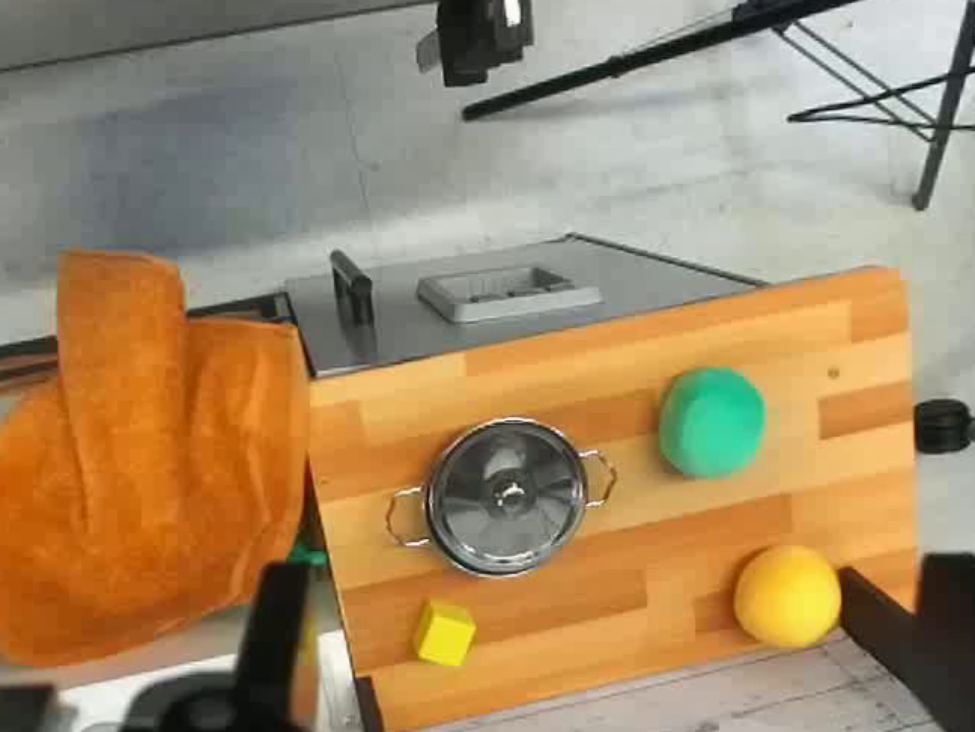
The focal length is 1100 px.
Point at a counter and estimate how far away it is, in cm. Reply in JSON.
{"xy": [834, 508], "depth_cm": 74.0}
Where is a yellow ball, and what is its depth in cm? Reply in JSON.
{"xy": [787, 597], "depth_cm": 72.2}
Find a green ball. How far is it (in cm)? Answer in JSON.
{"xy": [712, 423], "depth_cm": 68.3}
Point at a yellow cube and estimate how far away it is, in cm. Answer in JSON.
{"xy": [444, 634], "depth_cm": 70.4}
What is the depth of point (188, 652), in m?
0.710
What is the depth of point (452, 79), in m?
0.574
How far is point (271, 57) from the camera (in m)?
1.197
